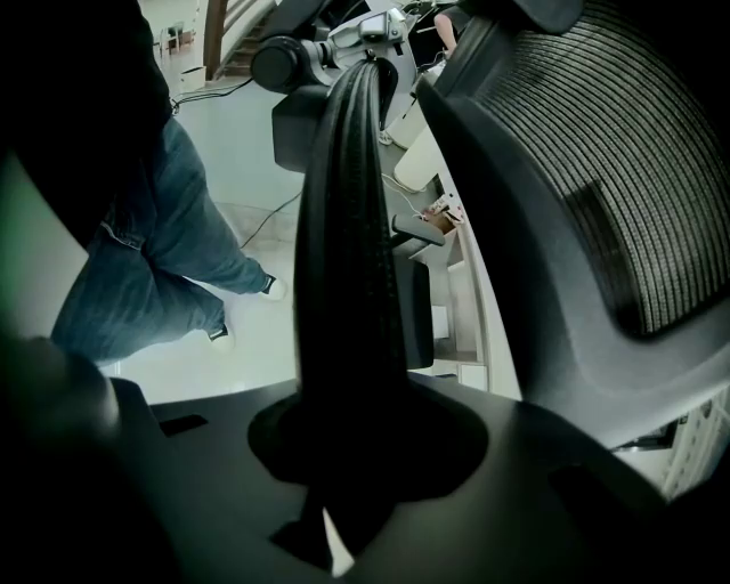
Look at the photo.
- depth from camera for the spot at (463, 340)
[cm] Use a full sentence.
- The spot at (463, 340) sits 94.9 centimetres from the camera.
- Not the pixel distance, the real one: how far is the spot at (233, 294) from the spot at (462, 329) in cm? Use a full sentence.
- Taking depth into account, the spot at (233, 294) and the spot at (462, 329) are 137.5 centimetres apart.
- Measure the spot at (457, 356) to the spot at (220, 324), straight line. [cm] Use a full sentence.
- A string stretched from the spot at (457, 356) to the spot at (220, 324) would measure 123.8 centimetres.
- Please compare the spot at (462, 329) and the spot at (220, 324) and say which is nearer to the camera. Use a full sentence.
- Of the two, the spot at (462, 329) and the spot at (220, 324), the one nearest the camera is the spot at (220, 324).
